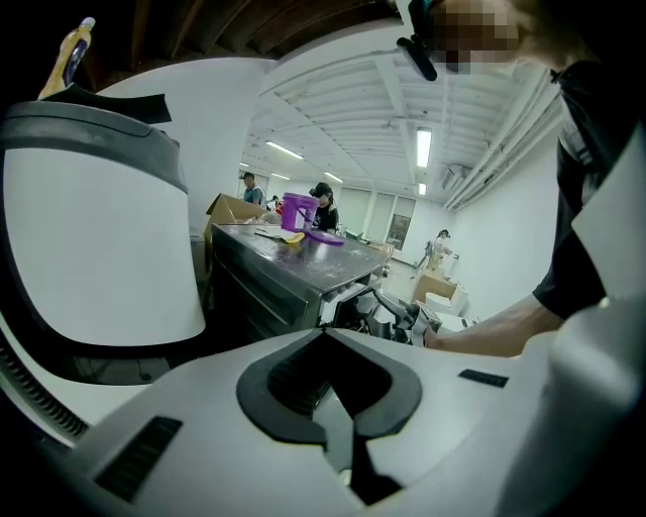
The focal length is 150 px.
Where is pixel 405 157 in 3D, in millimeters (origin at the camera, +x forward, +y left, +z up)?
(2730, -1832, 2180)

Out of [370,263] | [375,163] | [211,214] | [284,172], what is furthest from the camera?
[284,172]

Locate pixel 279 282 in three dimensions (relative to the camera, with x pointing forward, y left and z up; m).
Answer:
(0.286, 0.081, -0.049)

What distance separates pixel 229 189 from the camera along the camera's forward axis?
1.27 m

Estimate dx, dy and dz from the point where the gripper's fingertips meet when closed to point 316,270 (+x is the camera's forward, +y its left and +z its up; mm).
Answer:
(203, 18, 26)

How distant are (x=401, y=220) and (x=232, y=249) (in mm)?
5223

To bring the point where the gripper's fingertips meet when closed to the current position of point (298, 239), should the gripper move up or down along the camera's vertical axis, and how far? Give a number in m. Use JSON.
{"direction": "up", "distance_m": 0.110}

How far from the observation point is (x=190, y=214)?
1038 millimetres

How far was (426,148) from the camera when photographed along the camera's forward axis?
1.65 m

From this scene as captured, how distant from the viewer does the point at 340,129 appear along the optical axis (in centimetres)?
240.0

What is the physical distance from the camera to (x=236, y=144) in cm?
113.4

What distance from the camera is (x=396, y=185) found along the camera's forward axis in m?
4.32

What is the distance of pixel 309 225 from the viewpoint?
65.1 cm

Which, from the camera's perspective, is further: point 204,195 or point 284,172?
point 284,172

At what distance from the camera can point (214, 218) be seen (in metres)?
0.96

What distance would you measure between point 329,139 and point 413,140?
179.5 centimetres

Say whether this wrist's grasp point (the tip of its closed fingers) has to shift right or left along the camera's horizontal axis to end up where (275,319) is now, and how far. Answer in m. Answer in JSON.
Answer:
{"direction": "left", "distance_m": 0.108}

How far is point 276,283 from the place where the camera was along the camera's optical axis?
29.2 centimetres

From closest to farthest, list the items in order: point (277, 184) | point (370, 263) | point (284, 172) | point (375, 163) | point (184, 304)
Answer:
point (184, 304) → point (370, 263) → point (375, 163) → point (284, 172) → point (277, 184)

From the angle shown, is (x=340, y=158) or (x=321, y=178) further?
(x=321, y=178)

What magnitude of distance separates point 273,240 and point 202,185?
1182 mm

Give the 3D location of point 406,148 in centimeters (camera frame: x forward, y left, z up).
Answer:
(212.1, -147.7, 187.7)

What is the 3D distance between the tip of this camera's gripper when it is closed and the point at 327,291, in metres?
0.14

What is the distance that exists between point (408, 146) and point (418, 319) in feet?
9.59

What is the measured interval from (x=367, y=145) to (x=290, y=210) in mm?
3307

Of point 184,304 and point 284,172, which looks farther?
point 284,172

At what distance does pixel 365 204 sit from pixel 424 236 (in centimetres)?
220.5
